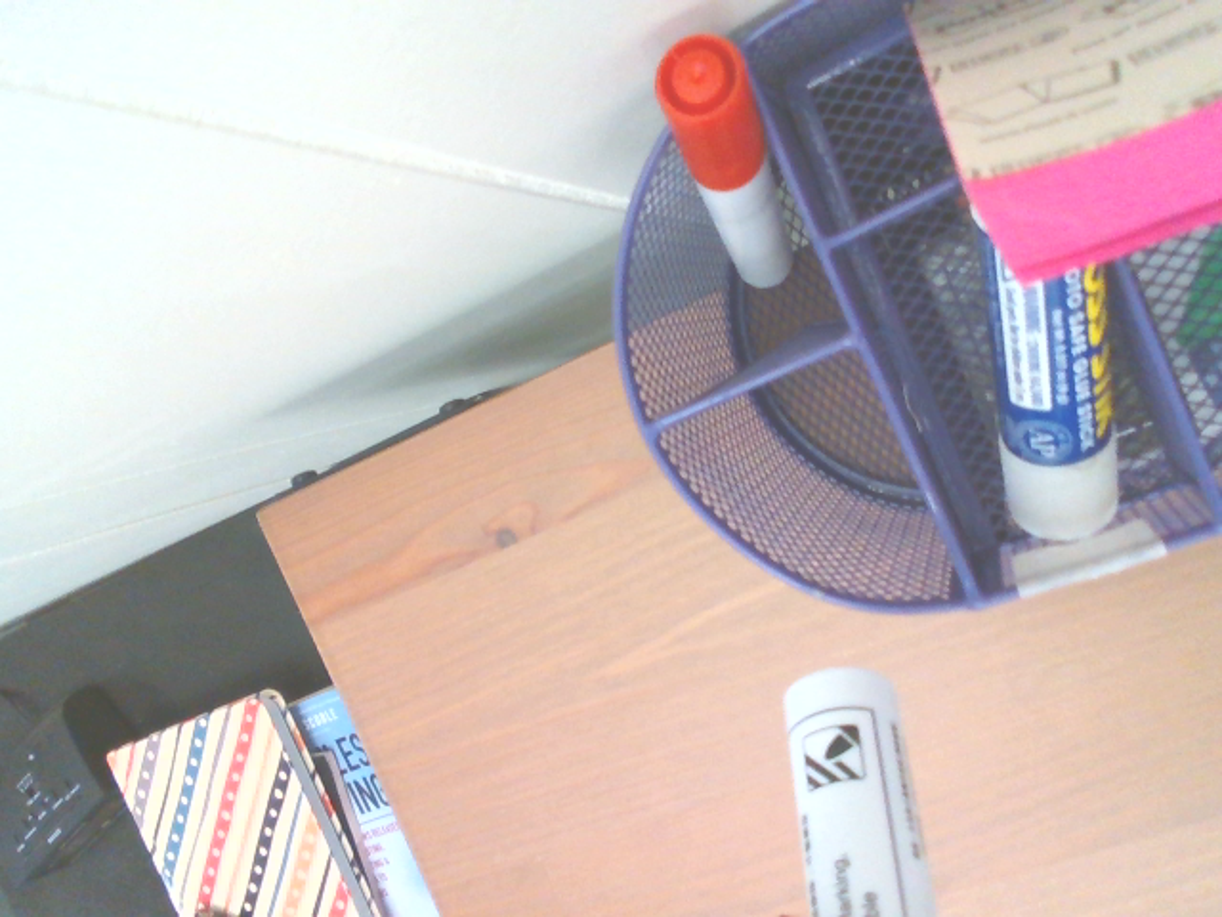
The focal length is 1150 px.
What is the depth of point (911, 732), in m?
0.32
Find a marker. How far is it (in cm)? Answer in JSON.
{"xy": [701, 85], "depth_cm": 18.3}
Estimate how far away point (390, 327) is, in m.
0.34
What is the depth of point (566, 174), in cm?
25.6
